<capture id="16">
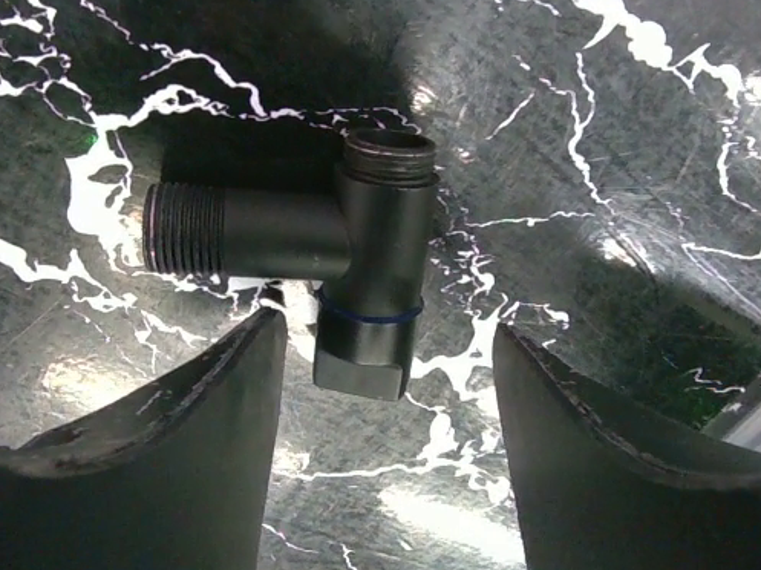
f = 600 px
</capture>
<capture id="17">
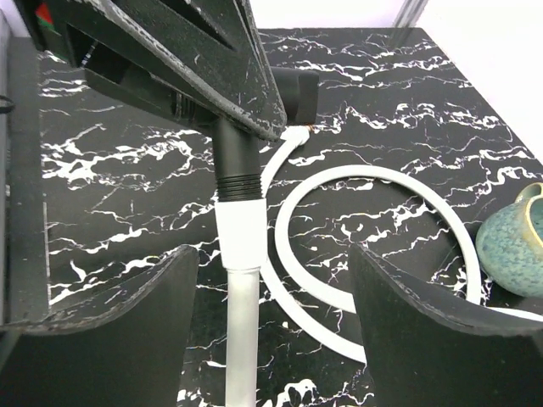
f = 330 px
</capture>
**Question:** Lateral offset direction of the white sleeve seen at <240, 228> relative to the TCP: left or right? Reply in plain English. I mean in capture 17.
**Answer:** In the photo, the white sleeve seen at <240, 228> is found to the left of the gripper.

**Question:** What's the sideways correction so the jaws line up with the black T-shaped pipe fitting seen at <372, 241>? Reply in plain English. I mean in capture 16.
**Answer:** The off-center distance of the black T-shaped pipe fitting seen at <372, 241> from the gripper centerline is 2 millimeters left.

